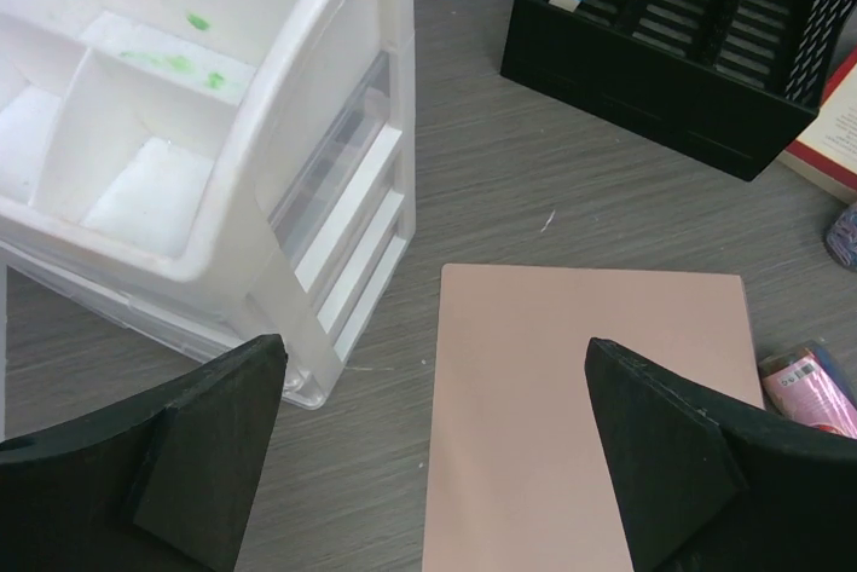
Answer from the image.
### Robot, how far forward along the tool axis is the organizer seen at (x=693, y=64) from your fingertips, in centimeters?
30.7 centimeters ahead.

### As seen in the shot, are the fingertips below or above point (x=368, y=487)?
The fingertips appear above point (x=368, y=487) in the shot.

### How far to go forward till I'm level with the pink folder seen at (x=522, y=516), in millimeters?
23 millimeters more.

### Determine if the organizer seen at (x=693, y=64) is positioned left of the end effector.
No

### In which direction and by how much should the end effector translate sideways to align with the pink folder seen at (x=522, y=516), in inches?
About 2.3 inches right, I think.

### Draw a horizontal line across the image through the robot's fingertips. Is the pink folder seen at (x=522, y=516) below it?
Yes.

